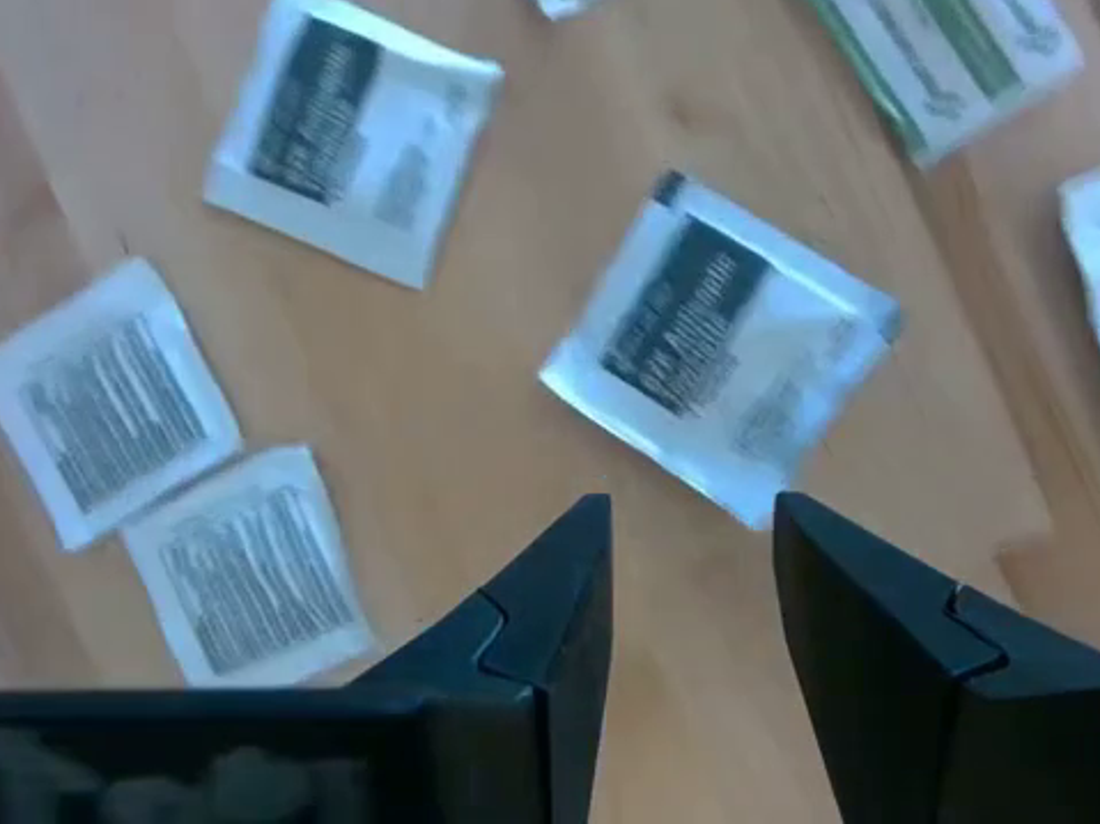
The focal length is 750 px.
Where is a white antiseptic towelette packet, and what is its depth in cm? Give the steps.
Location: (99, 386)
Edge pixels: (50, 312), (162, 492)
Apparent size = sqrt((162 - 50)^2 + (492 - 312)^2) = 212 px
Physical size: about 5.1 cm
Distance = focal length * physical size / apparent size = 750 * 5.1 / 212 = 18.0 cm
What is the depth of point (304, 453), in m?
0.171
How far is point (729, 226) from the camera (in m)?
0.153
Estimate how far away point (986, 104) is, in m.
0.144
